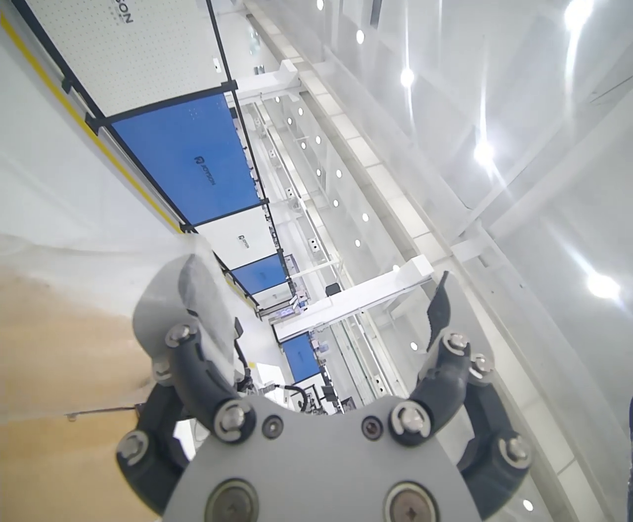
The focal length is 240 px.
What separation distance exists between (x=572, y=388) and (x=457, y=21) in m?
11.397

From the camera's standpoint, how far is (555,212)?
5.909m

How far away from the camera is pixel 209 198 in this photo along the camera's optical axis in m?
2.801

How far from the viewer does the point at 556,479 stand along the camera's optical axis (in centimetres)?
620.2

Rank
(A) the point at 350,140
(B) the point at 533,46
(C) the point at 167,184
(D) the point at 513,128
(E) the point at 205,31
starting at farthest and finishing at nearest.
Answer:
1. (A) the point at 350,140
2. (D) the point at 513,128
3. (B) the point at 533,46
4. (C) the point at 167,184
5. (E) the point at 205,31

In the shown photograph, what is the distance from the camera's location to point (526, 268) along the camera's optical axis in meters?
7.122

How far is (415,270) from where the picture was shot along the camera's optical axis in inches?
332.35

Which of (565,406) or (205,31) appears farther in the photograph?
(565,406)

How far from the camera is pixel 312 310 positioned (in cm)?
833.5

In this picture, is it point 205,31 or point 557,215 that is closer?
point 205,31

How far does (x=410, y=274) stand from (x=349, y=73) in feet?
29.275

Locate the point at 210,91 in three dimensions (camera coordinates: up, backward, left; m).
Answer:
(1.412, -1.896, 0.934)

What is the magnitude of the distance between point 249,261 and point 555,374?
32.172ft

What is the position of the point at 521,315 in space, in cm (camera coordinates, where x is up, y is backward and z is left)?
(-184.6, -773.1, -673.9)

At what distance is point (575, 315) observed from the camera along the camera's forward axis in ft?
20.333

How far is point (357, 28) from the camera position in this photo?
8.916 m

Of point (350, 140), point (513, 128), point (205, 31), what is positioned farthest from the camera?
point (350, 140)

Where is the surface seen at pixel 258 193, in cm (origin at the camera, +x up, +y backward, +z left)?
(88.3, -305.2, 82.7)

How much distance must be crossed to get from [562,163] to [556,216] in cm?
137.8

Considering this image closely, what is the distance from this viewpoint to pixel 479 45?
233.80 inches

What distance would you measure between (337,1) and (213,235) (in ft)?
38.430

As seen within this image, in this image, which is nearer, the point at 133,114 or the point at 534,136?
the point at 133,114

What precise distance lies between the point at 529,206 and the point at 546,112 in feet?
8.046
